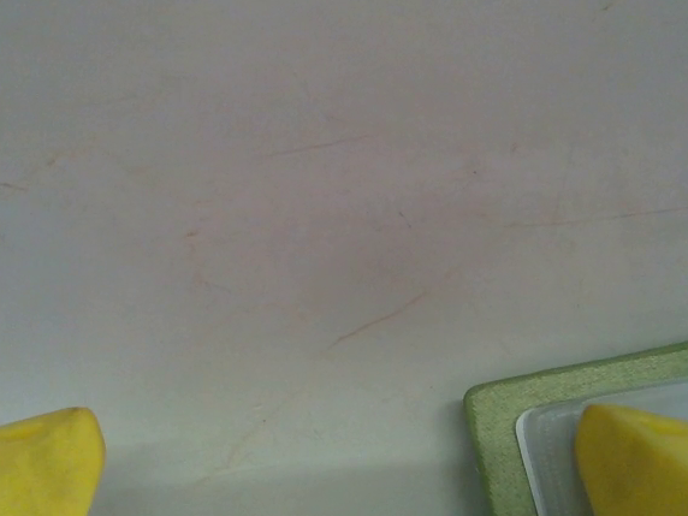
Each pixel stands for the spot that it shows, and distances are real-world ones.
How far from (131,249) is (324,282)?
0.161 feet

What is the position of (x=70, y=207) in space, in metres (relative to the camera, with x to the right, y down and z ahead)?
(-0.070, -0.013, 0.118)

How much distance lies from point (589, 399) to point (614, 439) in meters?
0.03

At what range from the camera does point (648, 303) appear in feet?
0.37

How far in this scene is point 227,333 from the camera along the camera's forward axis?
11.5 cm

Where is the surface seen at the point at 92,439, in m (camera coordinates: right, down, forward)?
(-0.050, 0.036, 0.091)

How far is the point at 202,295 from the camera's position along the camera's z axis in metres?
0.12

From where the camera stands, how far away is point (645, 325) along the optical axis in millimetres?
111

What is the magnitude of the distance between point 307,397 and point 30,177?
0.297ft

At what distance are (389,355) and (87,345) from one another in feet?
0.25

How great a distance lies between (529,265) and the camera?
11.3cm

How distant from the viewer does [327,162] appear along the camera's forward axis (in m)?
0.12

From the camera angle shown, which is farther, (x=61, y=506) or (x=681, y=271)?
(x=681, y=271)

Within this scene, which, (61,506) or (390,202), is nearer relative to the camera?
(61,506)

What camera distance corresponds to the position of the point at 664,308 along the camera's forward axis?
0.11 m

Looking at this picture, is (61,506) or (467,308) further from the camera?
(467,308)

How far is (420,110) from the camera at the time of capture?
0.382 feet
